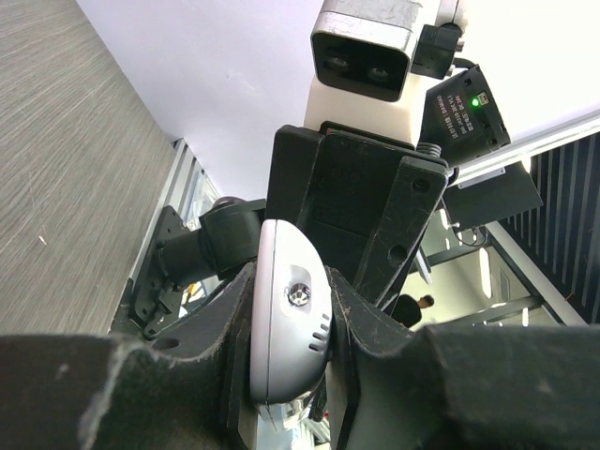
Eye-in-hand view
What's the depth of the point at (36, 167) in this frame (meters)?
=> About 0.325 meters
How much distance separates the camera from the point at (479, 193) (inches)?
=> About 36.4 inches
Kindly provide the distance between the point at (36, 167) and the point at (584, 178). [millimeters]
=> About 3487 millimeters
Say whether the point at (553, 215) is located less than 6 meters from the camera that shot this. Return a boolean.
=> True
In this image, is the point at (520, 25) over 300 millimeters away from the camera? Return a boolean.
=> True
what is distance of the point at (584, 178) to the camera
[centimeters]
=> About 280.9 centimeters
